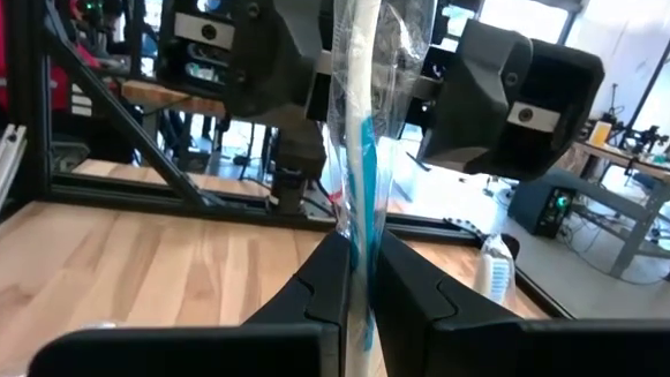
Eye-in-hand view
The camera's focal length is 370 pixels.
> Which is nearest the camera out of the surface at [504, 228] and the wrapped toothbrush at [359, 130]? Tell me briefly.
The nearer one is the wrapped toothbrush at [359, 130].
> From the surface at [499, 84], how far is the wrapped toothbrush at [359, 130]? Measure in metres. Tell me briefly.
My estimate is 0.069 meters.
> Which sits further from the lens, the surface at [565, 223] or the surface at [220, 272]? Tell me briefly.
The farther one is the surface at [565, 223].
